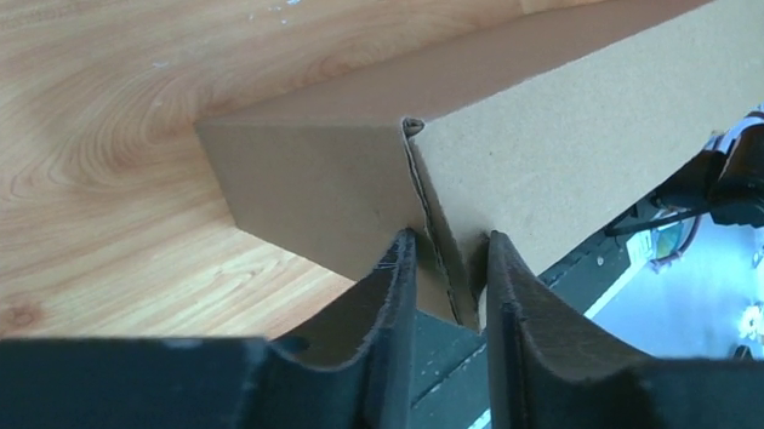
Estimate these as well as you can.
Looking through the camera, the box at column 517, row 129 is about 5.9 inches away.
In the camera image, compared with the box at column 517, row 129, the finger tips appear lower.
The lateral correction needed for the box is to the right.
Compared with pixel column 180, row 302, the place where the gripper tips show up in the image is higher.
